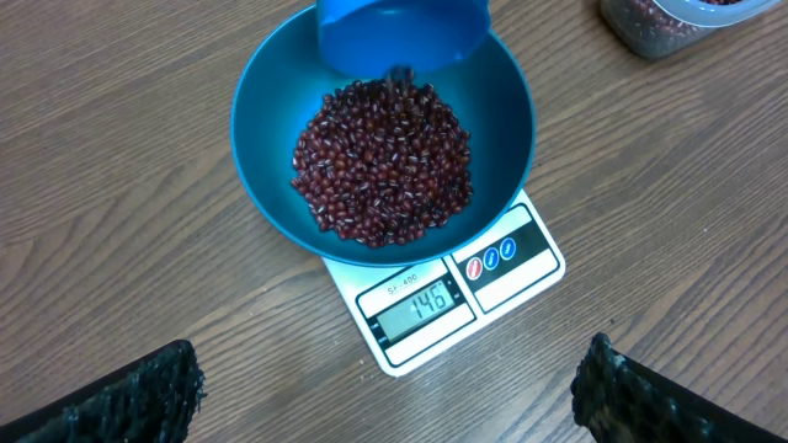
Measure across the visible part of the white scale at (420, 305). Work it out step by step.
Real size ≈ 15.2 cm
Opposite edges: (356, 320), (543, 223)
Size in pixels = √((543 - 356)² + (320 - 223)²) = 211 px
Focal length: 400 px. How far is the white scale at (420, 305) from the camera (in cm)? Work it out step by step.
Depth = focal length · real size / size in pixels = 400 · 15.2 / 211 = 28.8 cm
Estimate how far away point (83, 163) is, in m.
0.316
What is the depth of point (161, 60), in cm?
34.1
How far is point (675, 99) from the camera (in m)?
0.345
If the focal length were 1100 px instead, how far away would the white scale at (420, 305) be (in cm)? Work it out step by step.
Depth = focal length · real size / size in pixels = 1100 · 15.2 / 211 = 79.2 cm
